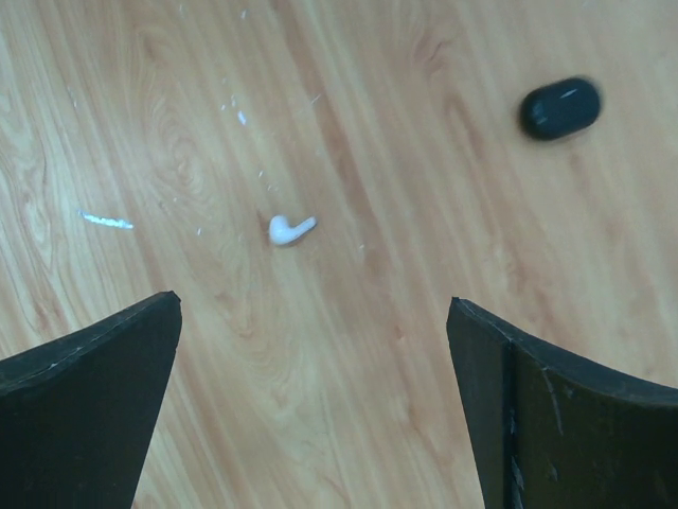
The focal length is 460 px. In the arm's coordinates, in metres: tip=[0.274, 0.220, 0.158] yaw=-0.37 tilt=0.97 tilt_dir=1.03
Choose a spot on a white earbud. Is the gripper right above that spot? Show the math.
White earbud: at (283, 233)
Where the gripper would land: (269, 296)
Gap right in the image ≈ 0.007 m
Gap up in the image ≈ 0.039 m
Image right, in the arm's axes = (cos(yaw), sin(yaw)) = (cos(-0.37), sin(-0.37)) = (0.932, -0.362)
Image up, in the arm's axes = (-sin(yaw), cos(yaw)) = (0.362, 0.932)
Move = gap right × image right + gap up × image up = 0.007 × (0.932, -0.362) + 0.039 × (0.362, 0.932) = (0.021, 0.034) m
Goal = tip + move = (0.274, 0.220) + (0.021, 0.034) = (0.295, 0.254) m
Distance to move = √(0.021² + 0.034²) = 0.040 m
Lined up (within 0.02 m)? 0.040 ≥ 0.02, so no
